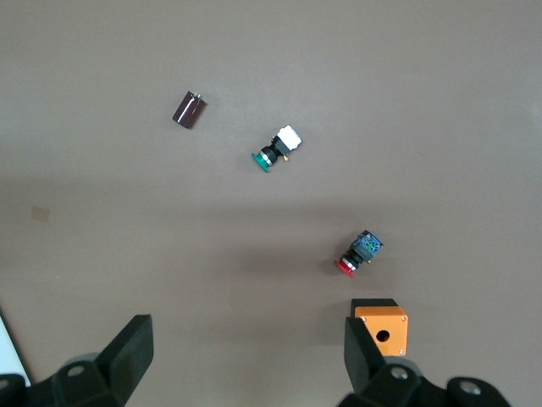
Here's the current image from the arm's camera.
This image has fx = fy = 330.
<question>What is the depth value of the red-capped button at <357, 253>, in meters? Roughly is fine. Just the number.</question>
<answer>0.54</answer>
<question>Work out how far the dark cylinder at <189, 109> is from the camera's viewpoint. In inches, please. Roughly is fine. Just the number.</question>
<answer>20</answer>
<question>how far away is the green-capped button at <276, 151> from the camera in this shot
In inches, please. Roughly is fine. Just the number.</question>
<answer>20</answer>
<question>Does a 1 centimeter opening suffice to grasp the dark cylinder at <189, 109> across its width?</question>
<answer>no</answer>
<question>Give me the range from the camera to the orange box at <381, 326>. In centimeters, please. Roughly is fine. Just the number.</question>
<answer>52</answer>
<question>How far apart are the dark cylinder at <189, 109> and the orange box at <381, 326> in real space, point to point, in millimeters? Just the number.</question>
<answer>458</answer>
